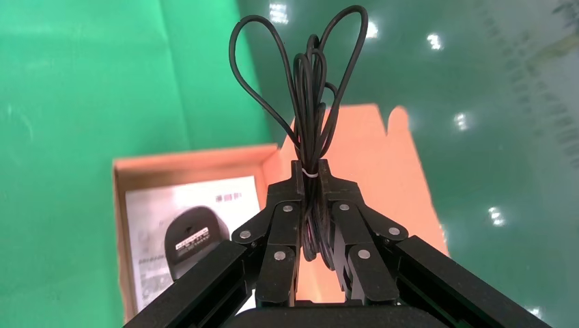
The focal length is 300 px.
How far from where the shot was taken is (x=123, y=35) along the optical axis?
1.200 ft

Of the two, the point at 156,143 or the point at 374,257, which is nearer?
the point at 374,257

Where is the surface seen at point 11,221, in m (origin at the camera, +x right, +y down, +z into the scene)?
(-0.253, 0.048, 0.267)

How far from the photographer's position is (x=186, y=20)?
1.361 ft

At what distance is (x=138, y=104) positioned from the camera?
35.1cm

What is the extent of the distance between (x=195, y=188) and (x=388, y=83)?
413mm

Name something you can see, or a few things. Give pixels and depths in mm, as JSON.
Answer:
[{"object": "mouse", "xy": [192, 238], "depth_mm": 317}]

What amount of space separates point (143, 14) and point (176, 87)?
0.11 meters

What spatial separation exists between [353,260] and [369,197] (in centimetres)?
32.3

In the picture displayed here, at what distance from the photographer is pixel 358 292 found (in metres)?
0.08

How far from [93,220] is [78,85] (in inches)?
5.94

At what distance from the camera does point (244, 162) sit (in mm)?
377

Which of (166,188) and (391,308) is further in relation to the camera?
(166,188)

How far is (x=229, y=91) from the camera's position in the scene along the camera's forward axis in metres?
0.42

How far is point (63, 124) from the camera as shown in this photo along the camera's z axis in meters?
0.31

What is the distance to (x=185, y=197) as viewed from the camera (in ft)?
1.13

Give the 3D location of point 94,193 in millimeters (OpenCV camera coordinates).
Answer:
(-202, 27, 304)
